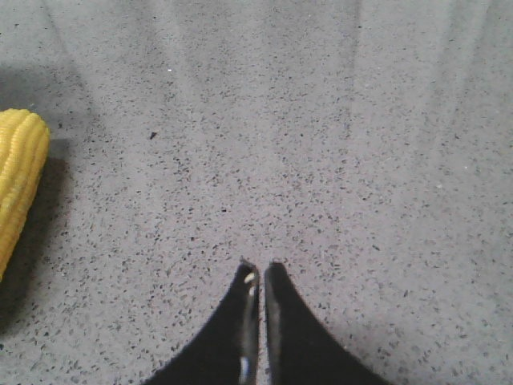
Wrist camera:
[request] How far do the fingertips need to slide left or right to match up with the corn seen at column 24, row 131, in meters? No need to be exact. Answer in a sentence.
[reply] The left-right offset of the corn seen at column 24, row 131 with respect to the end effector is 0.15 meters left.
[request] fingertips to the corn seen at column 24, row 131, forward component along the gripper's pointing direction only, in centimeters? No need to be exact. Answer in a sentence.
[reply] For the fingertips to be even with the corn seen at column 24, row 131, the arm must advance 15 centimeters.
